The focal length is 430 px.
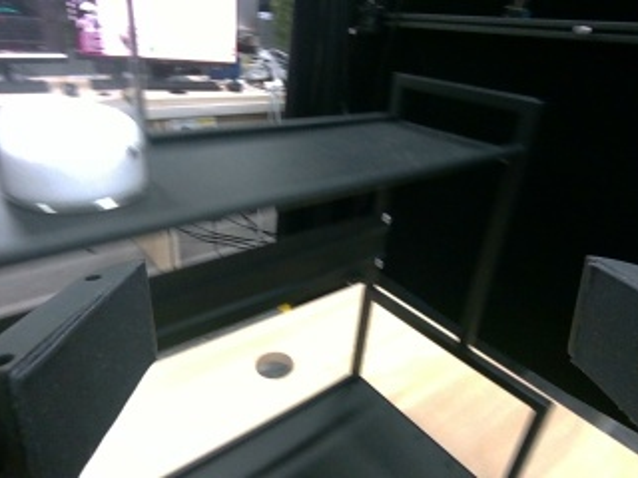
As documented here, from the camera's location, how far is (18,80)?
0.678ft

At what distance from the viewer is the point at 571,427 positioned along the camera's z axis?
483 millimetres

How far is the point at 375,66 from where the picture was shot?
1.291 meters

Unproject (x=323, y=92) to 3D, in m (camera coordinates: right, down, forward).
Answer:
(0.016, -0.447, 1.319)

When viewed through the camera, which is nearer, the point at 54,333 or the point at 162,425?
the point at 54,333

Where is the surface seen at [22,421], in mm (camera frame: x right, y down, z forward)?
(-36, 22, 53)

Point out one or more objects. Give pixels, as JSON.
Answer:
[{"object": "jar", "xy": [66, 136]}]

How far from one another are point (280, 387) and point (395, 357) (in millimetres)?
158

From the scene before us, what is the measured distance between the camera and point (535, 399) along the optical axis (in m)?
0.375

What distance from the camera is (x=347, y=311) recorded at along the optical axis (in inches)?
25.79

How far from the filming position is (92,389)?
0.068 m

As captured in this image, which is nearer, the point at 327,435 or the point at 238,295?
the point at 238,295

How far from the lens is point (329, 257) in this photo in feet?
1.228

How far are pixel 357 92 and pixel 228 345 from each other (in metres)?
1.025

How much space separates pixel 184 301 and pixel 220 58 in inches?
75.85

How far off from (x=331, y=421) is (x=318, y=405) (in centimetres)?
2.6

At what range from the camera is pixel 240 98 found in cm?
169.7

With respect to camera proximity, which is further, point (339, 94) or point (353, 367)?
point (339, 94)
